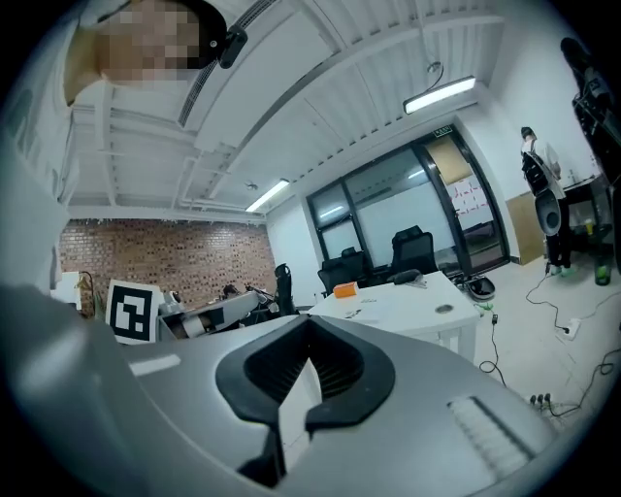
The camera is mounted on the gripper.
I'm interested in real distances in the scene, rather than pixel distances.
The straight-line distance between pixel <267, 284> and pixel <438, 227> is three hundred seventy-three centimetres.
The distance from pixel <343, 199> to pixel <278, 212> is one hundred sixty-five centimetres.
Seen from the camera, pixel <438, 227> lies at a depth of two hundred six centimetres.
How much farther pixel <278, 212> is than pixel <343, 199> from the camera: sixty centimetres.
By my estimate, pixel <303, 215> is three hundred twenty-four centimetres from the camera.
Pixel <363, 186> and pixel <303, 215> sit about one hundred forty-four centimetres from each other.
